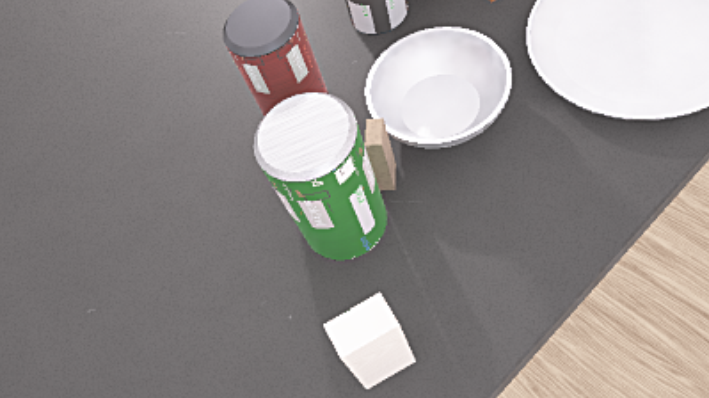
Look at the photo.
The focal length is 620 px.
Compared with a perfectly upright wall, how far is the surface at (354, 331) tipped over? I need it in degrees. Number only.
90
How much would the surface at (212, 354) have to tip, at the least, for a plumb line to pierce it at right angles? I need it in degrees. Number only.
0
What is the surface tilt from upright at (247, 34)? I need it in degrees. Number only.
90
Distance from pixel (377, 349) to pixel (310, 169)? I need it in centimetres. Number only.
11.4
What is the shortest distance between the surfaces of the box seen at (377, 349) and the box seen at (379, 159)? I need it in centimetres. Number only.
11.8
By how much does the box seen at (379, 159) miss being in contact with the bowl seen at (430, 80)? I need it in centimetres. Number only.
0.5
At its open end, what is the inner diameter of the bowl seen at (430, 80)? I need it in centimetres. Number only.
10.5
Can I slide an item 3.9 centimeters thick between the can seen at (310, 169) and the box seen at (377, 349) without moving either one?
Yes
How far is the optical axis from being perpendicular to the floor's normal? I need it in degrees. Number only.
57
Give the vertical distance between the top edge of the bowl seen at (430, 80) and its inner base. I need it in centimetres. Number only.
2.8
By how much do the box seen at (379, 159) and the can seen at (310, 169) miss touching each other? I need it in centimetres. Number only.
0.5
